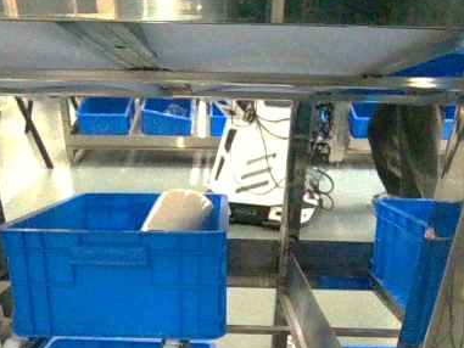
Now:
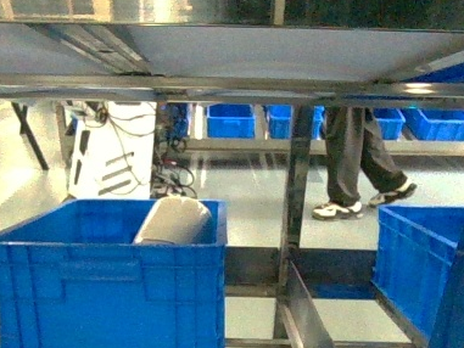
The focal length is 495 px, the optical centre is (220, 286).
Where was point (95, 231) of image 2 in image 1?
[102, 223]
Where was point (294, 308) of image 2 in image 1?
[293, 297]
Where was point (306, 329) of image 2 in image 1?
[305, 315]
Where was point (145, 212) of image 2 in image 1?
[150, 204]
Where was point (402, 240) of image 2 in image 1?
[397, 231]
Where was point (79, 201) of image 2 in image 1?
[88, 194]
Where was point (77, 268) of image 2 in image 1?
[87, 253]
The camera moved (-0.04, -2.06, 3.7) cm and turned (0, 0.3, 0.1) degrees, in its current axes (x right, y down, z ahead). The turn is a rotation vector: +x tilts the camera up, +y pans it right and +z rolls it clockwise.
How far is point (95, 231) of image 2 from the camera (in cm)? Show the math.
In image 1: (102, 223)
Lens distortion: small
Without the rotation = (102, 223) rotated by (0, -0.3, -0.1) degrees = (99, 223)
Parallax in y = 223 - 231 = -8 px, too small to triangulate
Estimated depth ≈ 102.1 cm
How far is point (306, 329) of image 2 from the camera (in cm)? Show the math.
In image 1: (305, 315)
Lens distortion: small
Without the rotation = (305, 315) rotated by (0, -0.3, -0.1) degrees = (302, 315)
Parallax in y = 315 - 329 = -14 px
Pixels from centre = 315 - 286 = 29 px
Depth = (focal length × move down - pixels from centre × move ahead) / parallax = (495 × (-2.06) - 29 × 3.7) / (-14) = (-1019.7 - 107.3) / (-14) = -1127 / (-14) = 80.5 cm
